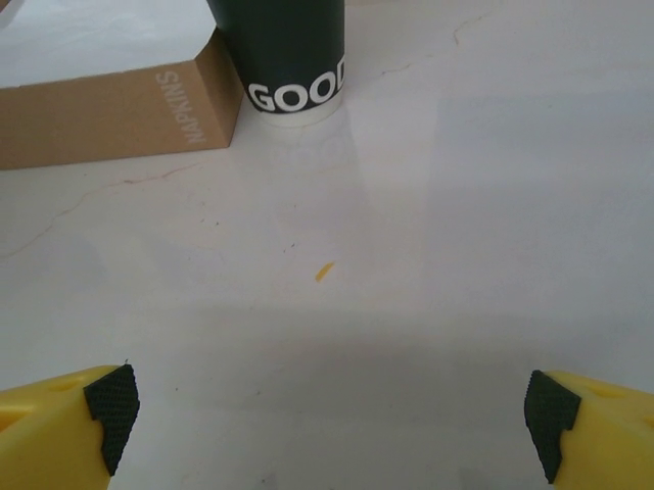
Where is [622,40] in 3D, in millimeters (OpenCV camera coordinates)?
(206, -142, 275)

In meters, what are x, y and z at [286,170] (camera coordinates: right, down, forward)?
(-0.022, -0.043, 0.234)

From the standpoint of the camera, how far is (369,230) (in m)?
0.199

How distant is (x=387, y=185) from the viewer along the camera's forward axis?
0.217 metres

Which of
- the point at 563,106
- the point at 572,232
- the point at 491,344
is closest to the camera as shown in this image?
the point at 491,344

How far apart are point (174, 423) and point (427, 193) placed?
6.19 inches

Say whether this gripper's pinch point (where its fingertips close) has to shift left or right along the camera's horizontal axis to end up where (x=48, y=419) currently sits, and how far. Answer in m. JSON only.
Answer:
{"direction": "left", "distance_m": 0.048}

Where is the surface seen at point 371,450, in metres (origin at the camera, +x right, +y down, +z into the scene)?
(0.016, 0.072, 0.139)

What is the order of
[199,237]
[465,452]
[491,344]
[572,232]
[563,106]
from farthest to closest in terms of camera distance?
[563,106], [199,237], [572,232], [491,344], [465,452]

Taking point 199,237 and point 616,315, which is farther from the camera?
point 199,237

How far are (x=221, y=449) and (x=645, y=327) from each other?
16.7 centimetres

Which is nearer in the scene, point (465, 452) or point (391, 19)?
point (465, 452)

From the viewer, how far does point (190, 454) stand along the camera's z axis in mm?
145

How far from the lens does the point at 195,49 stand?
0.767ft

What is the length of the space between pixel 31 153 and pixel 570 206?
0.320 metres

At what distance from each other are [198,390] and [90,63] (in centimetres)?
21.8

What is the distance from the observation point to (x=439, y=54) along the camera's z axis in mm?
292

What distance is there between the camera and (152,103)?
23.1 centimetres

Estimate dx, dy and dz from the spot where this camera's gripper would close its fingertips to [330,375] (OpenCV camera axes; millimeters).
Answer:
(1, 17, 63)

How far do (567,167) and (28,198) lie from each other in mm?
317

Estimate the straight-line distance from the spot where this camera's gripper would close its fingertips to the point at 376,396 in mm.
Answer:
63

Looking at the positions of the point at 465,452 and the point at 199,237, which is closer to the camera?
the point at 465,452

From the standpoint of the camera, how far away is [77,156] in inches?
10.27

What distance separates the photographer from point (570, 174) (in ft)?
0.675

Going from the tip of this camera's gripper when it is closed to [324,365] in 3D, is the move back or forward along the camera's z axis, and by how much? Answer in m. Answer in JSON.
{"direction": "forward", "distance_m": 0.066}

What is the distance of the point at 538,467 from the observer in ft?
0.426

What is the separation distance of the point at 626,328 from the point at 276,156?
192 mm
